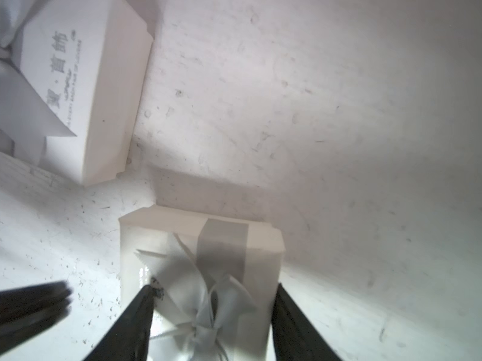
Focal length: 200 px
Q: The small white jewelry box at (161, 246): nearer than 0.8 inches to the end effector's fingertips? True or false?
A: false
